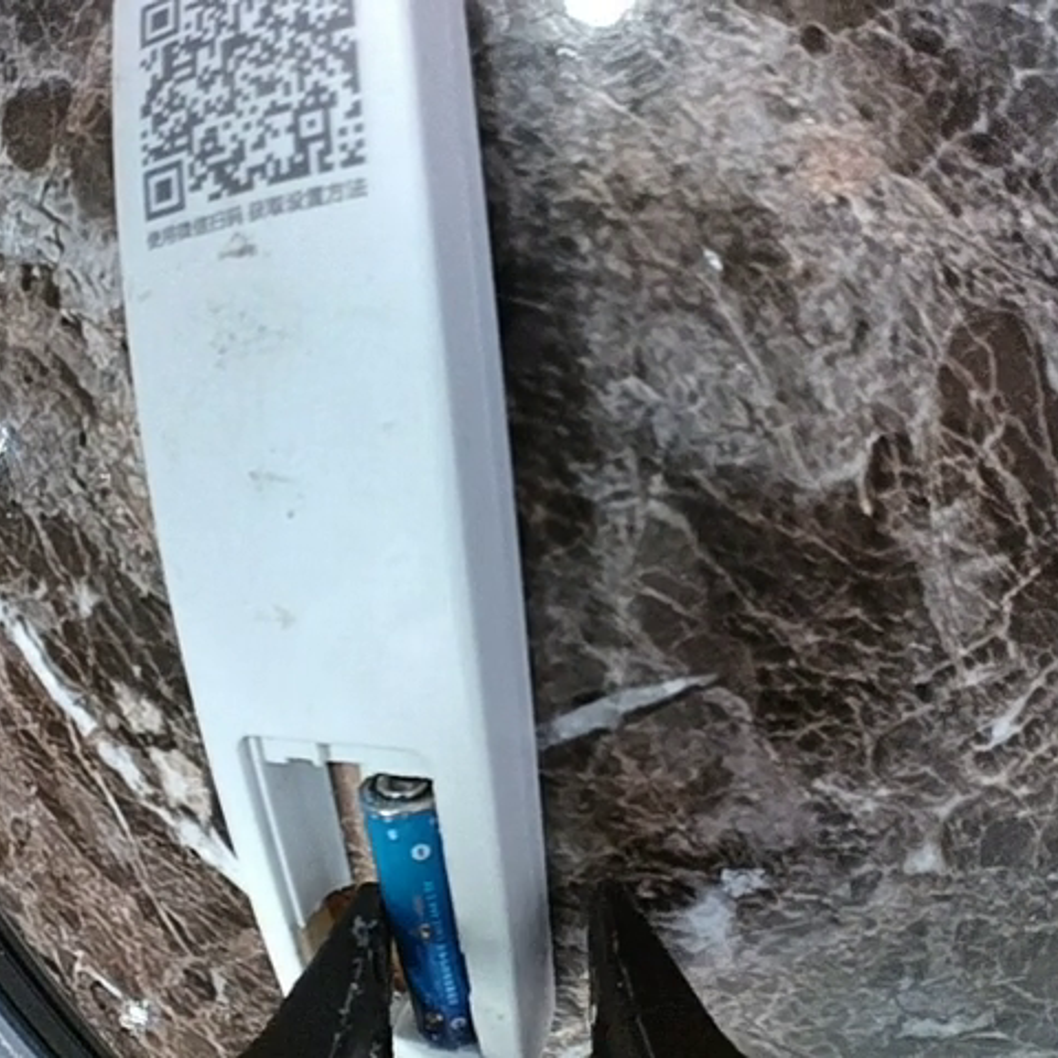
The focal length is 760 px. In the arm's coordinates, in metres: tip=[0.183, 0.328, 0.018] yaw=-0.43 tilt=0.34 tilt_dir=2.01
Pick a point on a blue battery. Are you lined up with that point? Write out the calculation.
Blue battery: at (400, 805)
Going straight down, the gripper lands at: (491, 913)
Error right in the image ≈ -0.006 m
Error up in the image ≈ 0.026 m
Image right, in the arm's axes = (cos(yaw), sin(yaw)) = (cos(-0.43), sin(-0.43)) = (0.909, -0.417)
Image up, in the arm's axes = (-sin(yaw), cos(yaw)) = (0.417, 0.909)
Move = error right × image right + error up × image up = -0.006 × (0.909, -0.417) + 0.026 × (0.417, 0.909) = (0.005, 0.026) m
Target = tip + move = (0.183, 0.328) + (0.005, 0.026) = (0.188, 0.354) m
Length of the move = √(0.005² + 0.026²) = 0.026 m
Lined up (within 0.02 m)? 0.026 ≥ 0.02, so no
